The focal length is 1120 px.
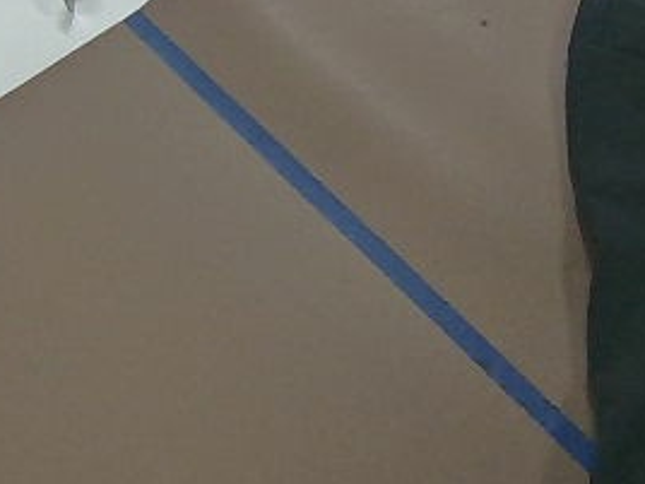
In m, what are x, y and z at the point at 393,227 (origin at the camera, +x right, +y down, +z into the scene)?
(0.029, -0.006, 0.473)

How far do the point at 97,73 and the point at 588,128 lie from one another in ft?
0.726

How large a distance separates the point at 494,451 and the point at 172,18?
24.8 centimetres

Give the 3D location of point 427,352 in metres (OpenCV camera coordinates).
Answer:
(0.041, 0.043, 0.445)

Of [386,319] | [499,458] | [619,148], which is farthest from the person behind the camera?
[619,148]

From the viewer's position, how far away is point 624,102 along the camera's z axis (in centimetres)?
50.0

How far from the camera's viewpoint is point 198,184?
0.481m

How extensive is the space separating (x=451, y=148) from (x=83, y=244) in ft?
0.540

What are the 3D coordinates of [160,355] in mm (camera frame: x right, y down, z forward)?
(-65, 45, 443)

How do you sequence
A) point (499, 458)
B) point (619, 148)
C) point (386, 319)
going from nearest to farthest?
point (499, 458), point (386, 319), point (619, 148)

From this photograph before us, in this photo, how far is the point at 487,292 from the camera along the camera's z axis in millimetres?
459

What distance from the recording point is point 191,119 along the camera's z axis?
49.8cm

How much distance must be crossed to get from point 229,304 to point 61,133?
11.5cm

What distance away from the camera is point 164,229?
471 millimetres

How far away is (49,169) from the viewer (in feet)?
1.590

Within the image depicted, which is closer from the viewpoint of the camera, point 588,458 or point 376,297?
point 588,458

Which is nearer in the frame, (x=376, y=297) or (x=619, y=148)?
(x=376, y=297)

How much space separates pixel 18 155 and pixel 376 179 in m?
0.159

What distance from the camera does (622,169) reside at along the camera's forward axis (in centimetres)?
48.5

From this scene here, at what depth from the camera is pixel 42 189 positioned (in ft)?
1.574

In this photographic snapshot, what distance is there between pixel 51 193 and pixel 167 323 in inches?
3.23

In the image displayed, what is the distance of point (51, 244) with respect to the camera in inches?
18.39

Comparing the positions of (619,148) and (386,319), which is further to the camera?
(619,148)
